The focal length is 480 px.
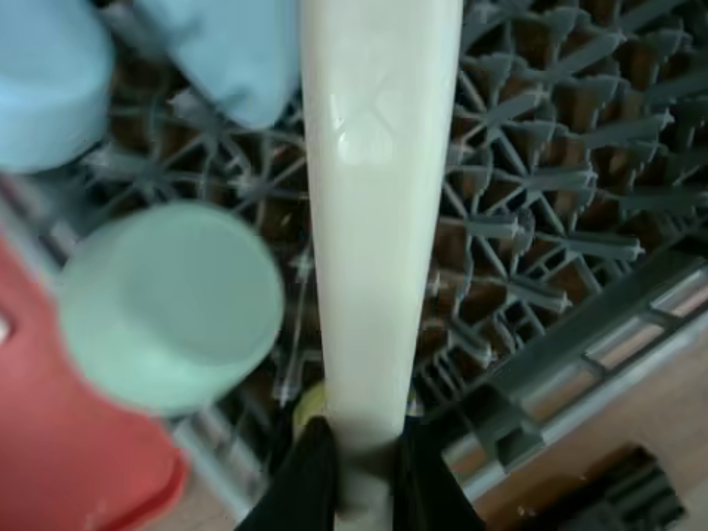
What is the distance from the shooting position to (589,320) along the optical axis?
1.097 feet

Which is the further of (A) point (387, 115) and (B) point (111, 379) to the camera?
(B) point (111, 379)

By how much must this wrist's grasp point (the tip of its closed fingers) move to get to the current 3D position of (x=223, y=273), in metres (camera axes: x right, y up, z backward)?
(-0.072, 0.030, -0.164)

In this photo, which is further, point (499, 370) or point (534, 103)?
point (499, 370)

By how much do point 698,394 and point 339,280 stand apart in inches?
17.16

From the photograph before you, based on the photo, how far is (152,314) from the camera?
228 mm

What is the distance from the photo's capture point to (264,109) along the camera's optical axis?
0.923 feet

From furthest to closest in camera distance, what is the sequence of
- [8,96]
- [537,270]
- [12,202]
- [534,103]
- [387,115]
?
[537,270] → [534,103] → [12,202] → [8,96] → [387,115]

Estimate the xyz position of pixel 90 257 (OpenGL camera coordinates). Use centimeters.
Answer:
(-13.0, 0.4, -23.9)

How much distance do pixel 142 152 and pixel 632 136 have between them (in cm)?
33.7

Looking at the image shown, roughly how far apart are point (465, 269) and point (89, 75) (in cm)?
26.1

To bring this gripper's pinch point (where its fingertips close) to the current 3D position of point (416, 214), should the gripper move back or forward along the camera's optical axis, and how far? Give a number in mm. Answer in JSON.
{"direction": "back", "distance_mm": 30}

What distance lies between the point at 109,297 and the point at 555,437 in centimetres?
24.9

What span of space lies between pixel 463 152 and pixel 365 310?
0.928 ft

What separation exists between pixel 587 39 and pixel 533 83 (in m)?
0.047

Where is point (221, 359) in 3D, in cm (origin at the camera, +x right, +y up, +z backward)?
(-6.7, -4.7, -24.4)

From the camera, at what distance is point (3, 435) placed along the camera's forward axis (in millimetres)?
352

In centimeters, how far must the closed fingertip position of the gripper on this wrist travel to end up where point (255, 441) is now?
26.5

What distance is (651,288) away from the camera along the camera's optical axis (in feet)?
1.051

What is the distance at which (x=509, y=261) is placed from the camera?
34.7cm

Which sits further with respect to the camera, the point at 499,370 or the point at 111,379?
the point at 499,370

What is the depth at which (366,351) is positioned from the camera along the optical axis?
79 millimetres

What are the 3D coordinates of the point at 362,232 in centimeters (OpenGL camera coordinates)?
(0.1, 0.5, -6.7)

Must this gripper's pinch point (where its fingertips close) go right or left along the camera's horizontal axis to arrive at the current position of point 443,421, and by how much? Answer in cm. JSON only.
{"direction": "right", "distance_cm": 6.3}

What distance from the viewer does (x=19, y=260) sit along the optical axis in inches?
13.33

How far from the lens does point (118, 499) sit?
360 millimetres

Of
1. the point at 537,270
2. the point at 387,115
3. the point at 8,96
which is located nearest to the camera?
the point at 387,115
